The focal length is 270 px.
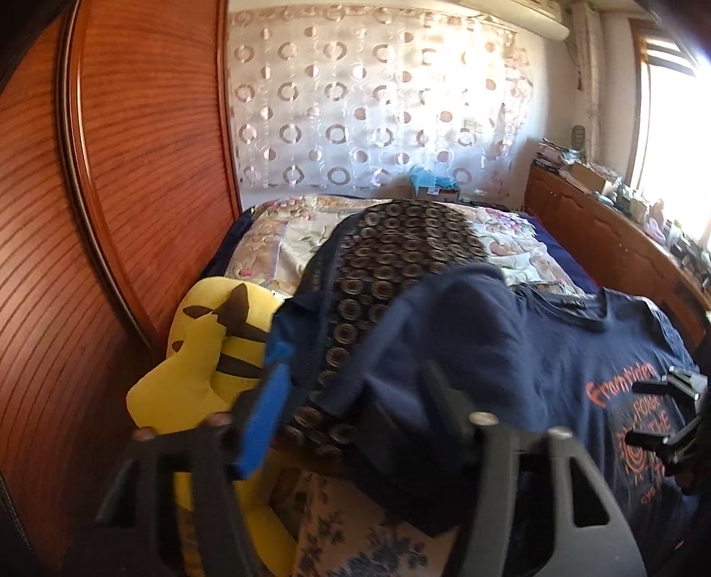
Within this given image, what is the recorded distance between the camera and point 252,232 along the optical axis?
94.5 cm

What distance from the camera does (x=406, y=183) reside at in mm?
1858

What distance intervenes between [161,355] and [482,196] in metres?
2.201

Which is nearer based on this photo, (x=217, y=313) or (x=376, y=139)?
(x=217, y=313)

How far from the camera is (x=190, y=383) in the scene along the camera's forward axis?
0.843ft

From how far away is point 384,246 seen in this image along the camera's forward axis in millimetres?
230

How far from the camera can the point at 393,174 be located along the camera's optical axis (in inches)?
71.79

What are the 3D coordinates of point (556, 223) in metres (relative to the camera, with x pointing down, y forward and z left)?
(-0.526, 1.549, -1.495)

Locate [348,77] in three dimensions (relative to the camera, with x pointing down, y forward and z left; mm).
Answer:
(-1423, 1366, 29)

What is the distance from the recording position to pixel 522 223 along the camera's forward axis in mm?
1188

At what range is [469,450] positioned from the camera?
6.1 centimetres

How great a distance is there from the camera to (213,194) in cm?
81.6

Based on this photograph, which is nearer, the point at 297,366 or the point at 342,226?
the point at 297,366

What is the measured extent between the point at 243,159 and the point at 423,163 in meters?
1.308

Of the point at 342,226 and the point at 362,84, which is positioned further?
the point at 362,84

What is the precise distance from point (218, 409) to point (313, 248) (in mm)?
709

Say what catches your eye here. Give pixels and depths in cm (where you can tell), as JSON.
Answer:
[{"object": "wooden slatted wardrobe", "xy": [111, 199]}, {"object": "wooden cabinet", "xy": [621, 249]}, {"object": "dark patterned cushion", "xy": [391, 261], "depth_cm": 21.1}, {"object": "yellow plush toy", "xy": [201, 355], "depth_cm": 29.0}]

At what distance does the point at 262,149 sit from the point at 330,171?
52.0 cm
